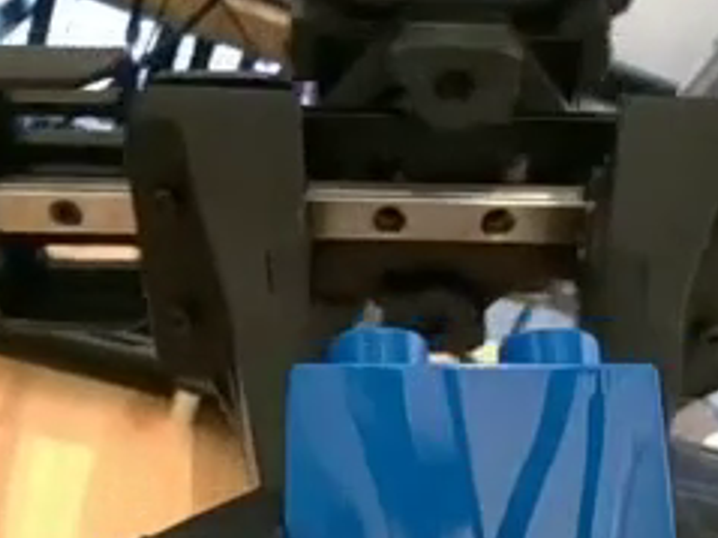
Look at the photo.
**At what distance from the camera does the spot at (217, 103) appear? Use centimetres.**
That's 15.9 centimetres.

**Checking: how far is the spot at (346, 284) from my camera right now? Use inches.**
The spot at (346, 284) sits about 7.2 inches away.

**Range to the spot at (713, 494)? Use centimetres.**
Close to 51.8 centimetres.

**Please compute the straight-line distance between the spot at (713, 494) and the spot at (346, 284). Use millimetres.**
I'd say 406 millimetres.

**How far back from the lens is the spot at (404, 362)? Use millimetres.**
88 millimetres or so.

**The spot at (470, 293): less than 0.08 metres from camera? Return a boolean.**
False

